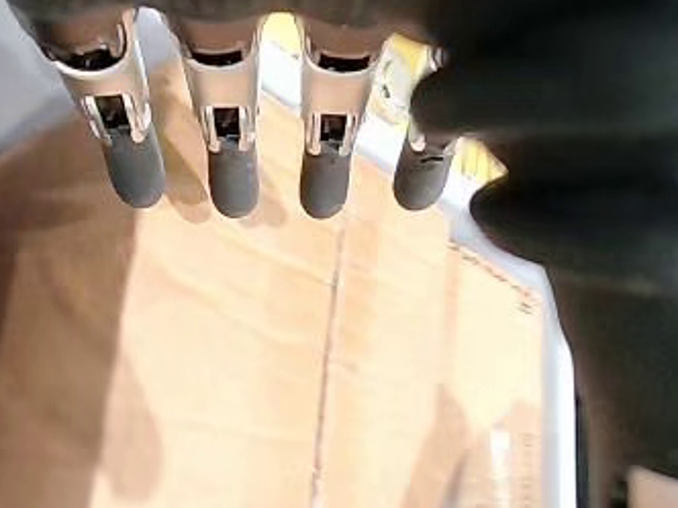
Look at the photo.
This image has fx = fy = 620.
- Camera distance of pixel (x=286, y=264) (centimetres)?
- 17 centimetres
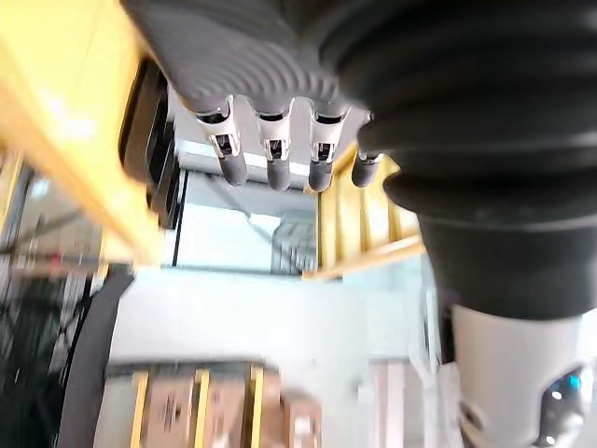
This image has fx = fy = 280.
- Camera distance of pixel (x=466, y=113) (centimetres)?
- 5 centimetres
